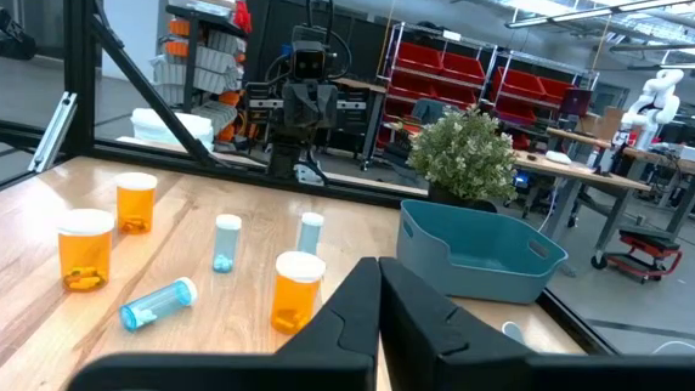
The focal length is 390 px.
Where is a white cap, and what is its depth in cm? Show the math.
Pixel: (299, 265)
Endpoints: (276, 267), (325, 267)
Size in the image = 325 - 276 = 49 px
Physical size ≈ 4.5 cm
Depth = focal length × physical size / size in the image = 390 × 4.5 / 49 = 35.8 cm
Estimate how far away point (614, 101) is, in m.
4.50
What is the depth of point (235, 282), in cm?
42.6
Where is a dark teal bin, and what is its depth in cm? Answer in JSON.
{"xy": [479, 255], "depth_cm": 61.0}
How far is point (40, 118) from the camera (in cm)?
308.4
